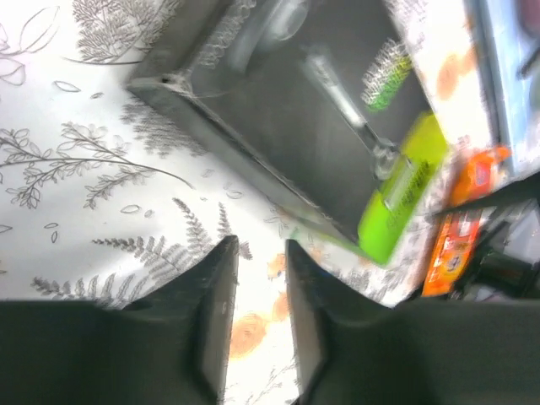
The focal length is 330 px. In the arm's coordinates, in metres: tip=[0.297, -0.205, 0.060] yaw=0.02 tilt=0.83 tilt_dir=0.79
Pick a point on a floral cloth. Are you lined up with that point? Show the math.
Floral cloth: at (115, 202)
Where the gripper would land if it went straight down: (205, 213)
Error right in the image ~ -0.046 m
Error up in the image ~ 0.016 m
Image right, in the arm's axes = (cos(yaw), sin(yaw)) = (cos(0.02), sin(0.02)) = (1.000, 0.020)
Image up, in the arm's axes = (-sin(yaw), cos(yaw)) = (-0.020, 1.000)
Move = error right * image right + error up * image up = -0.046 * (1.000, 0.020) + 0.016 * (-0.020, 1.000) = (-0.046, 0.015) m
Target = tip + move = (0.297, -0.205) + (-0.046, 0.015) = (0.251, -0.190) m
Distance to move = sqrt((-0.046)**2 + 0.015**2) = 0.048 m
Lined up (within 0.02 m)? 0.048 >= 0.02, so no
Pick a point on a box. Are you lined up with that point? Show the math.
Box: at (300, 92)
Where the gripper would land if it went straight down: (205, 213)
Error right in the image ~ 0.017 m
Error up in the image ~ 0.066 m
Image right, in the arm's axes = (cos(yaw), sin(yaw)) = (cos(0.02), sin(0.02)) = (1.000, 0.020)
Image up, in the arm's axes = (-sin(yaw), cos(yaw)) = (-0.020, 1.000)
Move = error right * image right + error up * image up = 0.017 * (1.000, 0.020) + 0.066 * (-0.020, 1.000) = (0.016, 0.066) m
Target = tip + move = (0.297, -0.205) + (0.016, 0.066) = (0.313, -0.139) m
Distance to move = sqrt(0.016**2 + 0.066**2) = 0.068 m
Lined up (within 0.02 m)? 0.068 >= 0.02, so no
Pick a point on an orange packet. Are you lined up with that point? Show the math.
Orange packet: at (477, 180)
Where the gripper would land if it went straight down: (205, 213)
Error right in the image ~ 0.321 m
Error up in the image ~ -0.025 m (as if seen from straight overhead; perspective puts the point's pixel above the landing spot)
Image right, in the arm's axes = (cos(yaw), sin(yaw)) = (cos(0.02), sin(0.02)) = (1.000, 0.020)
Image up, in the arm's axes = (-sin(yaw), cos(yaw)) = (-0.020, 1.000)
Move = error right * image right + error up * image up = 0.321 * (1.000, 0.020) + (-0.025) * (-0.020, 1.000) = (0.322, -0.019) m
Target = tip + move = (0.297, -0.205) + (0.322, -0.019) = (0.619, -0.224) m
Distance to move = sqrt(0.322**2 + (-0.019)**2) = 0.323 m
Lined up (within 0.02 m)? 0.323 >= 0.02, so no
